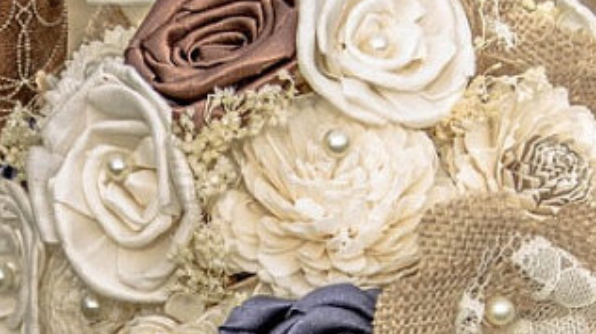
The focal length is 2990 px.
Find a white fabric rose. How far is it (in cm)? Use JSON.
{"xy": [114, 185], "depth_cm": 114.6}
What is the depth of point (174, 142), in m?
1.126
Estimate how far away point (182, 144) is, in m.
1.129
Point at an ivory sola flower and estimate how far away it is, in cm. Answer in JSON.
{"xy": [327, 200], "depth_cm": 110.8}
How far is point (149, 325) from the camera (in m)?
1.139
